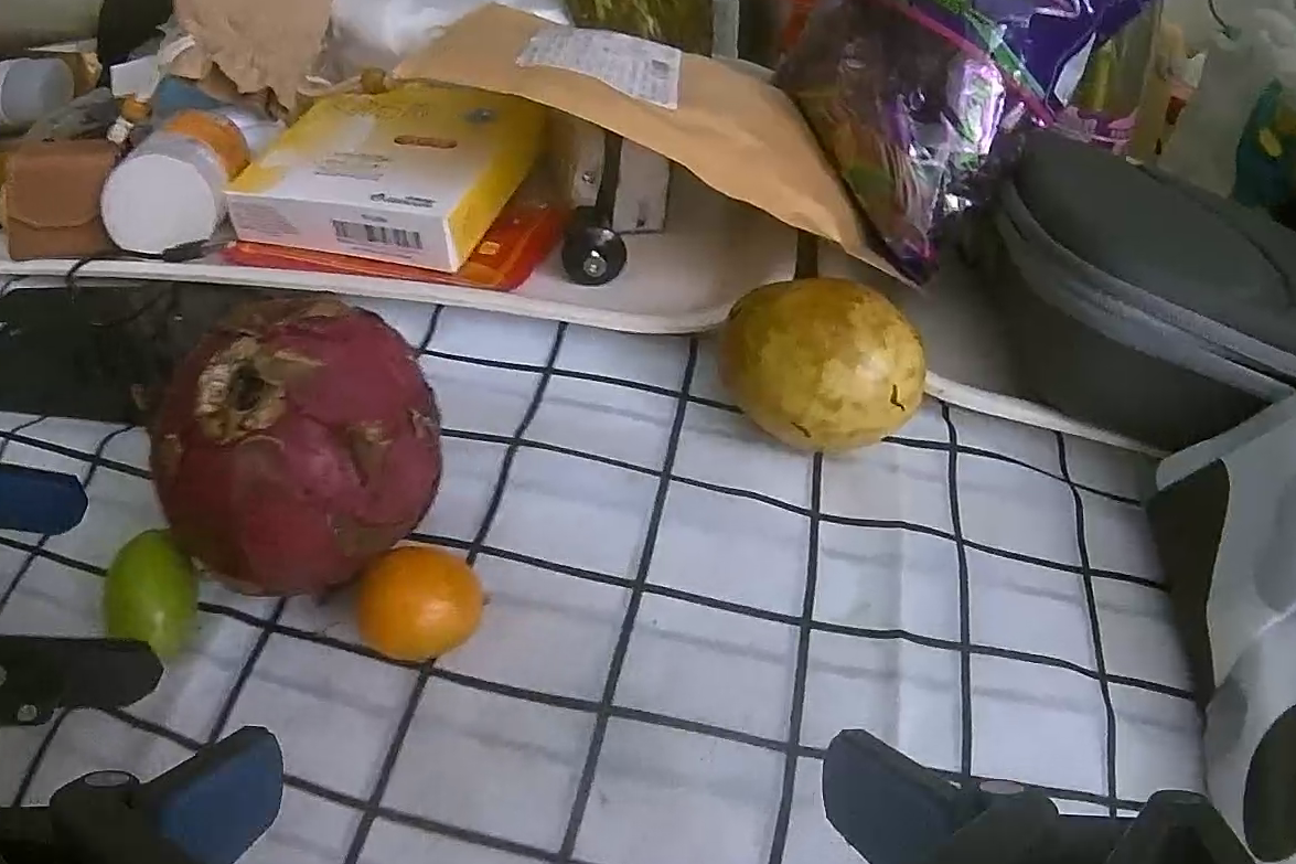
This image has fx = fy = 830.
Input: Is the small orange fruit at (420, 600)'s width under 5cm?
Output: Yes.
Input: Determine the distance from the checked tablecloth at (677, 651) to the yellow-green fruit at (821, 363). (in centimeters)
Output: 9.1
